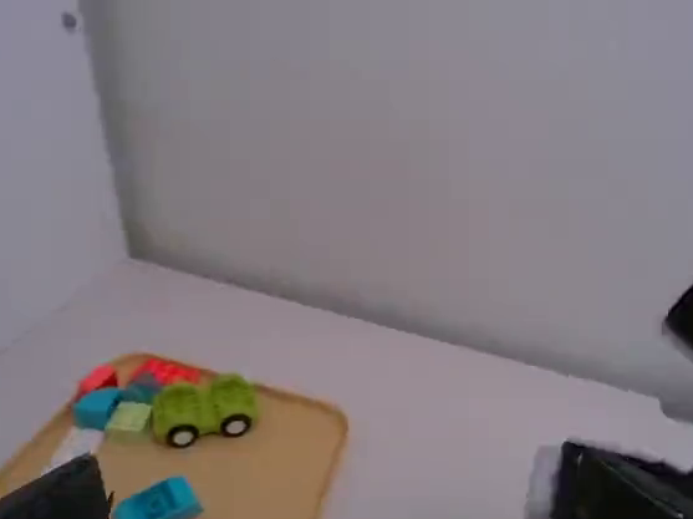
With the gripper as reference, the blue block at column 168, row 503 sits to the left.
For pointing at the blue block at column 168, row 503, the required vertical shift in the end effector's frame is down.
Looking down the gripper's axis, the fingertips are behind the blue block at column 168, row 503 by 8 in.
